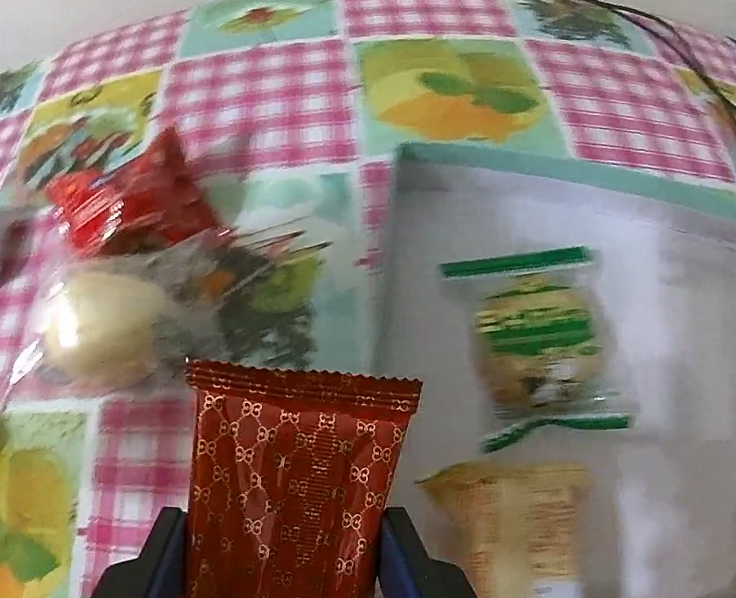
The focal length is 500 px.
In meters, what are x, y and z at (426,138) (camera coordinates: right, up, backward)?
(0.034, 0.088, -0.266)

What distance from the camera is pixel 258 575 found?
3.94 inches

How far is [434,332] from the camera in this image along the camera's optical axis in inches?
8.24

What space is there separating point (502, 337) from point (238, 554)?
124 mm

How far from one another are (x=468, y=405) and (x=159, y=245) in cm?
15.3

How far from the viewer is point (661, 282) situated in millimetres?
221

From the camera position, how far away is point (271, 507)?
0.350 ft

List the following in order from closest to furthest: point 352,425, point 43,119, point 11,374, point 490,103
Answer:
point 352,425 → point 11,374 → point 490,103 → point 43,119

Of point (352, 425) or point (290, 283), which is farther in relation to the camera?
point (290, 283)

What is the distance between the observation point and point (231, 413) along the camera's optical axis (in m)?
0.12

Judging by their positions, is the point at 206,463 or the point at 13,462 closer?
the point at 206,463

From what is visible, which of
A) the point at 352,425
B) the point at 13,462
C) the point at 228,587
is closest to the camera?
the point at 228,587

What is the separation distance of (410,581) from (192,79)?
1.075 ft

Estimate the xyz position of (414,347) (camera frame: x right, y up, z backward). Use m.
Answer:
(0.019, -0.020, -0.206)

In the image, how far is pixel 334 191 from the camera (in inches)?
9.99

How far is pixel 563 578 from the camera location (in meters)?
0.13

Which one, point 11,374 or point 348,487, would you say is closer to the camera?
point 348,487

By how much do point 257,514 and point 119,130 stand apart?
280mm

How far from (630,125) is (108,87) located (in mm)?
354

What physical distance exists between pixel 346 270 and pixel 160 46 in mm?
259

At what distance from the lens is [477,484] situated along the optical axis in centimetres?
14.7

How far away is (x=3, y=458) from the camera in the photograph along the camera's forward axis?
0.19m

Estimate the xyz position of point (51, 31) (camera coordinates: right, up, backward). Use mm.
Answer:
(-271, 267, -352)
